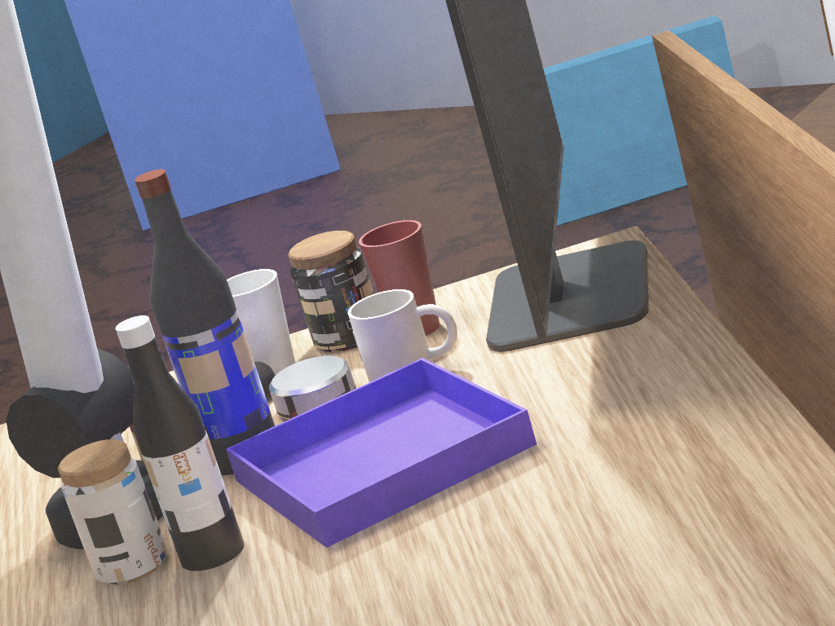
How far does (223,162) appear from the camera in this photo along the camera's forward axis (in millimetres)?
5311

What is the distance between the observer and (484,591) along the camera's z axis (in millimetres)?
1658

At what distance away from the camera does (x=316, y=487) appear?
1918 mm

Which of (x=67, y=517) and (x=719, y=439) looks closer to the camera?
(x=719, y=439)

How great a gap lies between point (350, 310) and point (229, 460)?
20.9 centimetres

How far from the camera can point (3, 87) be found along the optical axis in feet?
5.84

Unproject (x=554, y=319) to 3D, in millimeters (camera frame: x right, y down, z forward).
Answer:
(140, 7, 2121)

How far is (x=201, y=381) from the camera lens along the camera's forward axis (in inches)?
77.56

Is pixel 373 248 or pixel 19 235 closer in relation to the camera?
pixel 19 235

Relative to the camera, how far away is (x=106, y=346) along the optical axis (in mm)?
4592

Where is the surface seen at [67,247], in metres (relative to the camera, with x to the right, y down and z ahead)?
(-0.317, -0.059, 1.864)

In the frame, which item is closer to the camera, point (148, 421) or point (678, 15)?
point (148, 421)

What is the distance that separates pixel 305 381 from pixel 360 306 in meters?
0.10

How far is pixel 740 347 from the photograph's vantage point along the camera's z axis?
1.96 metres

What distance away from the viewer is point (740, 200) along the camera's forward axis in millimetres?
2097

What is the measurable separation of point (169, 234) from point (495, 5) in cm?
40.9

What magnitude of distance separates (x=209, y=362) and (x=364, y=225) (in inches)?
115.70
